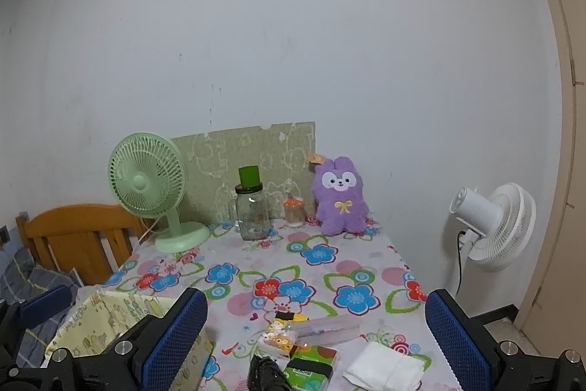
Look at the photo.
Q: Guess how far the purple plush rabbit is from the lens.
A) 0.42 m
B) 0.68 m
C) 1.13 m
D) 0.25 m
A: B)
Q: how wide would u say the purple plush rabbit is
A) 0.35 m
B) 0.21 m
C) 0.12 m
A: C)
